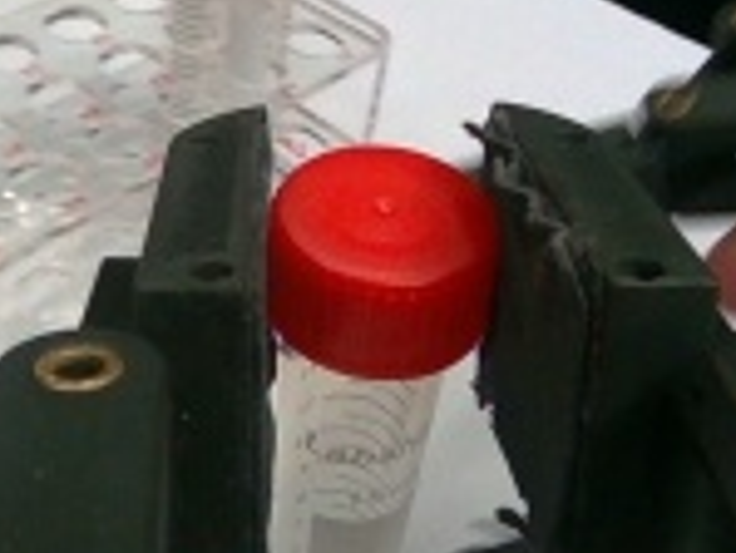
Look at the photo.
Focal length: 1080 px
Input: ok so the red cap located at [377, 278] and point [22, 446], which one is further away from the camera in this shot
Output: The red cap located at [377, 278].
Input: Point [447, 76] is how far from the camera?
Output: 42.5 cm.
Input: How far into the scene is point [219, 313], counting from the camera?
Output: 7.4 cm.
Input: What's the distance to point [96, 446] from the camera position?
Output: 6.2 cm.
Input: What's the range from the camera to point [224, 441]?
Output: 7.8 cm.
